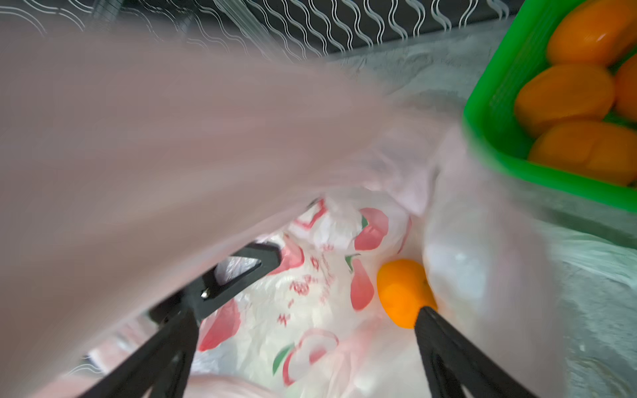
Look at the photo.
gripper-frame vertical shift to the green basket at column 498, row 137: Up 2.6 cm
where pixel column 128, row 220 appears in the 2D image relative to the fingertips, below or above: Above
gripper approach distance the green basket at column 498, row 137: 20.9 cm
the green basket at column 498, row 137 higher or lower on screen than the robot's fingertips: Higher
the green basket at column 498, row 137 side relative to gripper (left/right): Right
